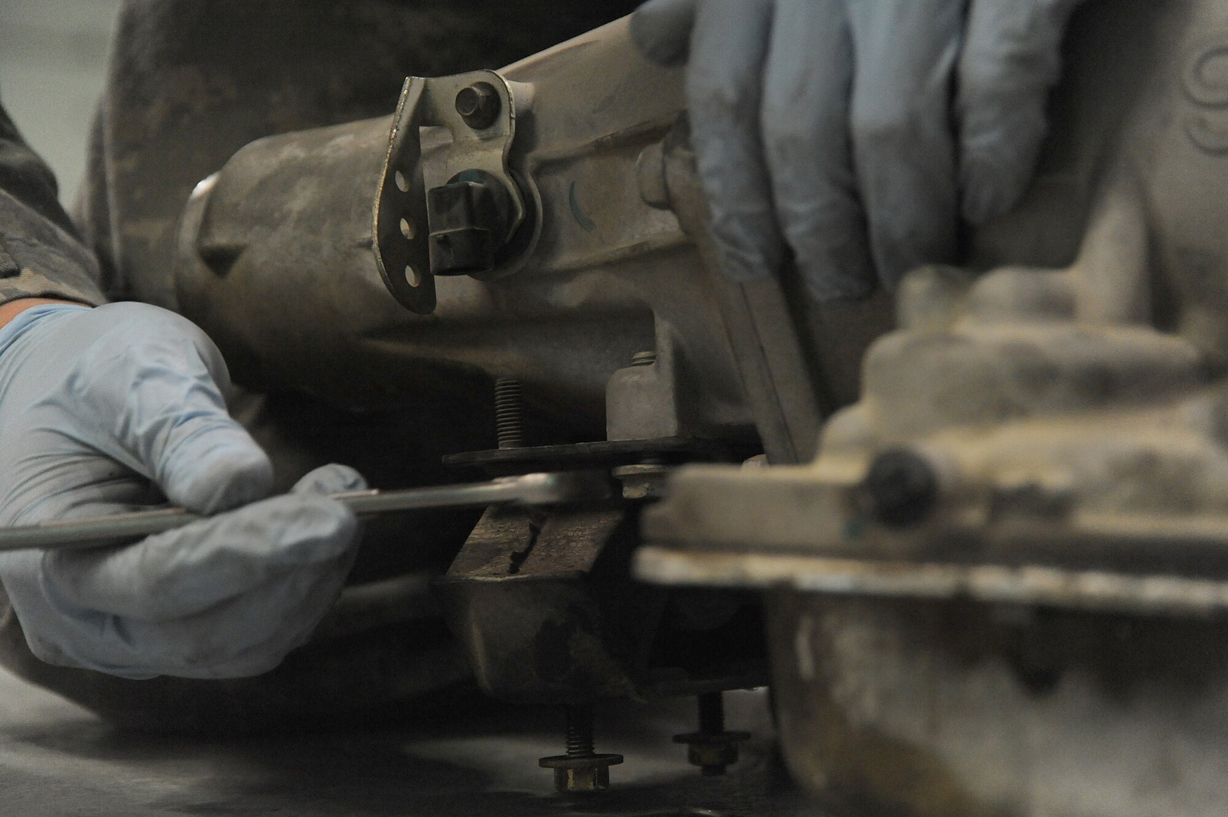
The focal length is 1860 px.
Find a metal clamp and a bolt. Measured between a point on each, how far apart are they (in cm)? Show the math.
Metal clamp: at (462, 164), depth ≈ 52.6 cm
Bolt: at (581, 757), depth ≈ 52.9 cm
Offset in the image plane ≈ 17.1 cm
Depth offset = 52.9 - 52.6 = 0.3 cm
Distance = sqrt(offset in the image plane^2 + depth offset^2) = sqrt(17.1^2 + 0.3^2) = 17.1 cm
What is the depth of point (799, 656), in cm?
38.8
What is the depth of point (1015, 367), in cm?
36.4
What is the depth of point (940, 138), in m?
0.399
